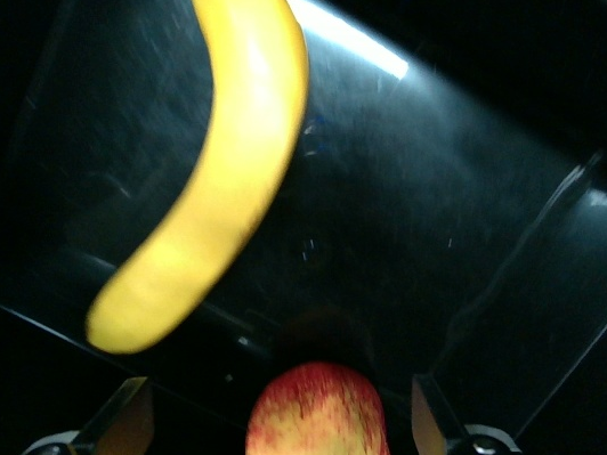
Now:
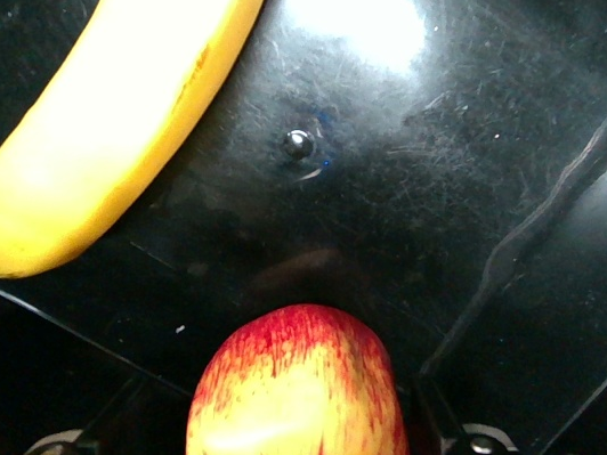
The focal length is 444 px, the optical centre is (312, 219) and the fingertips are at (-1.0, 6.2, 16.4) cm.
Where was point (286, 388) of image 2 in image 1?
[310, 426]
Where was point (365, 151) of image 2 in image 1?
[357, 254]
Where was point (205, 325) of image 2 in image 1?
[247, 374]
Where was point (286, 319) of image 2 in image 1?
[307, 375]
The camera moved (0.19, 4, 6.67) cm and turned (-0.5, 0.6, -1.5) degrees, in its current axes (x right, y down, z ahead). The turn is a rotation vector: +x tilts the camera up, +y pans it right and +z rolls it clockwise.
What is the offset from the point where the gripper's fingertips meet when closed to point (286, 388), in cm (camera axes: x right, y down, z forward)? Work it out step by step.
In image 1: (310, 426)
Lens distortion: small, but the point shifts too little to triangulate reliably
Depth ~ 11.8 cm
Right of the camera = (x - centre x) * depth / focal length = (286 - 312) * 11.8 / 444 = -0.7 cm
Down from the camera = (y - centre y) * depth / focal length = (388 - 219) * 11.8 / 444 = 4.5 cm
Offset = (right, down, depth) - fingertips = (-0.7, 4.5, 11.8) - (-1.0, 6.2, 16.4) = (0.3, -1.7, -4.6) cm
Between the fingers? no
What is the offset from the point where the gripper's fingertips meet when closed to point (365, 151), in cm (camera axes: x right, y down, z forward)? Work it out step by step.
In image 1: (357, 254)
Lens distortion: small
Corrected for the turn = (357, 254) rotated by (0.5, -0.6, 1.5) degrees = (351, 251)
Shift in y = 251 - 151 = 100 px
Pixels from centre = 251 - 219 = 32 px
Depth = (focal length * move down - pixels from centre * move ahead) / shift = (444 * 4 - 32 * 6.67) / 100 = (1776 - 213.44) / 100 = 1562.56 / 100 = 15.6 cm
Right of the camera = (x - centre x) * depth / focal length = (365 - 312) * 15.6 / 444 = 1.9 cm
Down from the camera = (y - centre y) * depth / focal length = (151 - 219) * 15.6 / 444 = -2.4 cm
Offset = (right, down, depth) - fingertips = (1.9, -2.4, 15.6) - (-1.0, 6.2, 16.4) = (2.9, -8.6, -0.8) cm
Between the fingers? no
